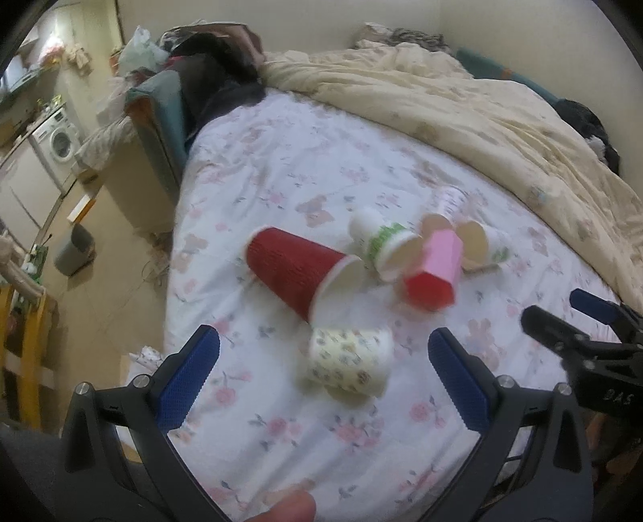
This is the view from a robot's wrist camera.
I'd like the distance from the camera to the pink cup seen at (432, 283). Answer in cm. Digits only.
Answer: 25.9
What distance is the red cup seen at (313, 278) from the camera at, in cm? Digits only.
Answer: 22.5
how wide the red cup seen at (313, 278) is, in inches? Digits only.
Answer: 2.8
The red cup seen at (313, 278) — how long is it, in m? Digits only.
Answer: 0.131
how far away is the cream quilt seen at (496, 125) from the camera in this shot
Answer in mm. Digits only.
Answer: 482
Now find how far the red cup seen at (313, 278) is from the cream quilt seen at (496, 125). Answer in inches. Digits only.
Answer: 26.3
